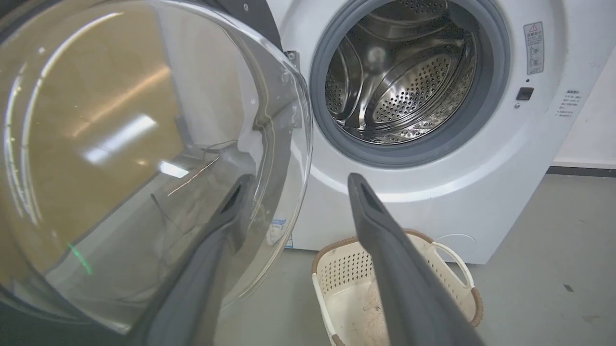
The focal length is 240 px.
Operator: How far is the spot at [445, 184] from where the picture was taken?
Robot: I'd estimate 50.4 cm.
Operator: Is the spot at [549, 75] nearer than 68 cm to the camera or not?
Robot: Yes
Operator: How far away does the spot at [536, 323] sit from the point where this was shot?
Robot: The camera is 50.5 cm from the spot at [536, 323].
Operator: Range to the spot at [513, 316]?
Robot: That's 52.1 cm.
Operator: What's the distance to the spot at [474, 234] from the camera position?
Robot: Close to 55.5 cm.
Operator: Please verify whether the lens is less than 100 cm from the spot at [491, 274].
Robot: Yes
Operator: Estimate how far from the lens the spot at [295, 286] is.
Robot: Somewhere near 61.8 cm.
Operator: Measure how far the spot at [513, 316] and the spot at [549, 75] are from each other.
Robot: Best guess: 53.7 cm.
